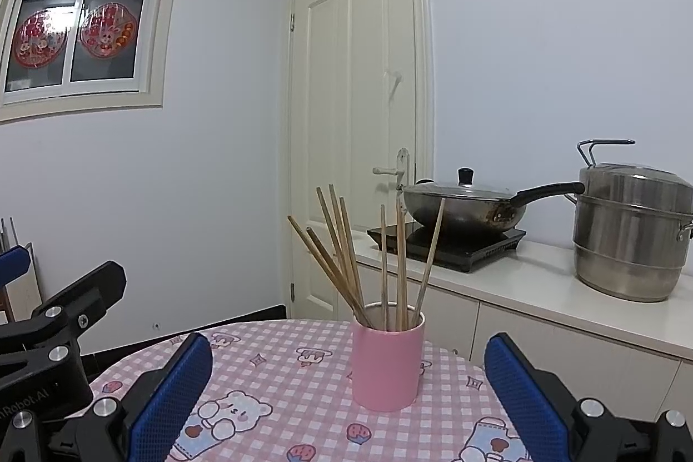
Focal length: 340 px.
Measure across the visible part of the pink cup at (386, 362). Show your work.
Physical span ≈ 7.8 cm
Endpoints: (350, 360), (421, 364)
Span in pixels = √((421 − 350)² + (364 − 360)²) = 71 px
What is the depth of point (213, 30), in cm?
143.7
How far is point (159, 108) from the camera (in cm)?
137.1
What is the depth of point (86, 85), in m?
1.162
